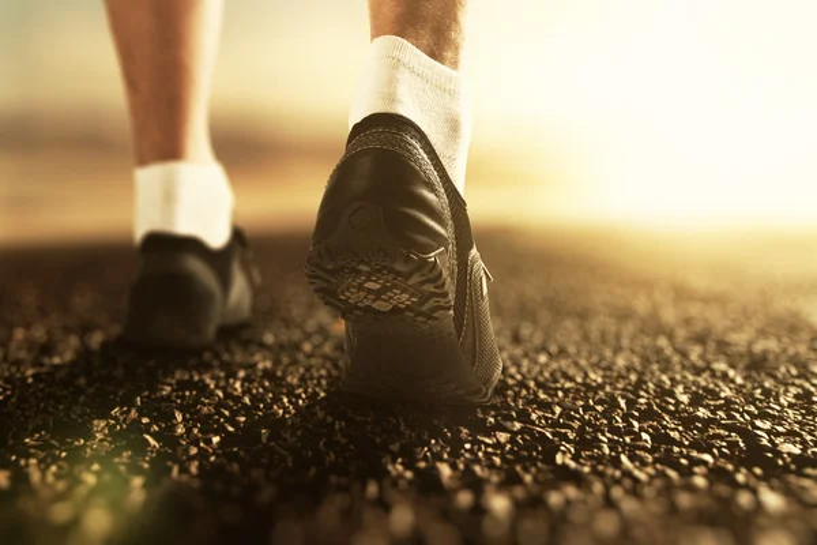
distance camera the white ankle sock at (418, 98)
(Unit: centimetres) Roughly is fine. approximately 57 centimetres
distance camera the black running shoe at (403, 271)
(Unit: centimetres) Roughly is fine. approximately 52 centimetres
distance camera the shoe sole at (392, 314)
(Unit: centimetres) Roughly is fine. approximately 54 centimetres
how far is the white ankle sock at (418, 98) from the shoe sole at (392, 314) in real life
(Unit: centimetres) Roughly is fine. approximately 14 centimetres
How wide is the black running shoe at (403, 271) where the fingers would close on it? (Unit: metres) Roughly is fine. approximately 0.10 metres
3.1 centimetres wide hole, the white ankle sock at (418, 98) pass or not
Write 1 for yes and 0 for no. 0
